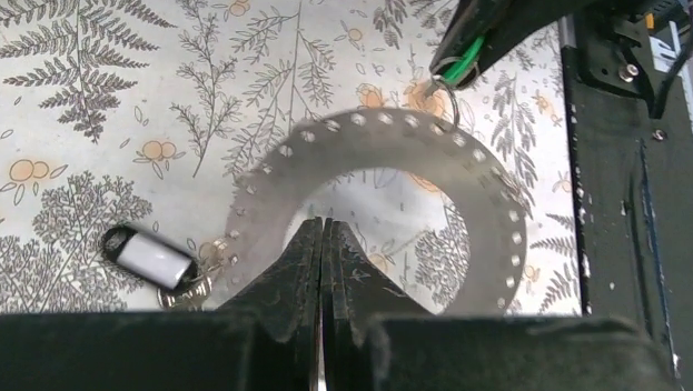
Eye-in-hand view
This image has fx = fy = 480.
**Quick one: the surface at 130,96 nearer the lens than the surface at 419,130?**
No

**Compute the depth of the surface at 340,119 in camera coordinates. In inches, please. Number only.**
8

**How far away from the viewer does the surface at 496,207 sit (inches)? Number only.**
9

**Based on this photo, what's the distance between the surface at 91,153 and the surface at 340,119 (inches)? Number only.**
5

